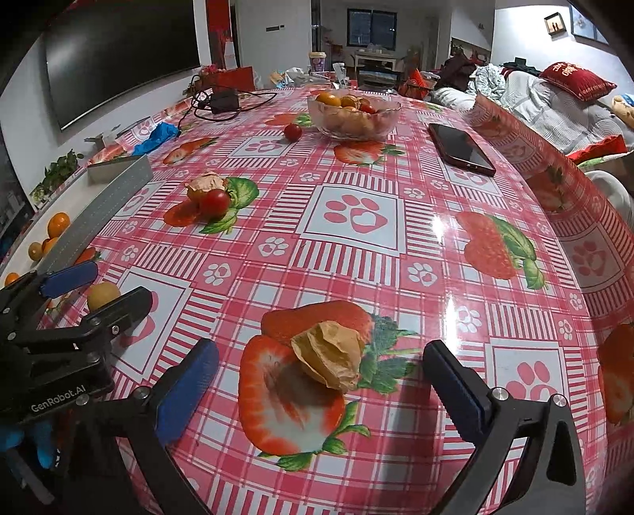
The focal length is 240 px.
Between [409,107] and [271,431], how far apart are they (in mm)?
597

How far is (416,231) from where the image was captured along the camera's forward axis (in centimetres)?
16.6

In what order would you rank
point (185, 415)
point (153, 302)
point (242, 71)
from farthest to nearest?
1. point (242, 71)
2. point (153, 302)
3. point (185, 415)

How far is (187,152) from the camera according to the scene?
284 mm

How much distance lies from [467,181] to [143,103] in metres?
2.605

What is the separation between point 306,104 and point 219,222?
1.298 feet

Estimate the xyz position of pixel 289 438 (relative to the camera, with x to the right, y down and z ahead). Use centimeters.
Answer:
(-1.3, 7.1, 8.6)

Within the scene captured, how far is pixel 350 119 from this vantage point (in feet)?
0.799

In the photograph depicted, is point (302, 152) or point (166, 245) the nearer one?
point (166, 245)

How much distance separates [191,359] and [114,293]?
88mm

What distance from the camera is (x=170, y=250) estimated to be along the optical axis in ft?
0.519

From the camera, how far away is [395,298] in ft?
0.431

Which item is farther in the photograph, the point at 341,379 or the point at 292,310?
the point at 292,310

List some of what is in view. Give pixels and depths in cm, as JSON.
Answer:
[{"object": "papery husked fruit", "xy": [329, 361], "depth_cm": 9.0}]

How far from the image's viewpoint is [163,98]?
5.369 ft

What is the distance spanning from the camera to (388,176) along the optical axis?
0.709 ft

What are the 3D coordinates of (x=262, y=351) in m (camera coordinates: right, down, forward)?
(-0.028, 0.039, 0.112)

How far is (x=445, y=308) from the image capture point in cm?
12.6
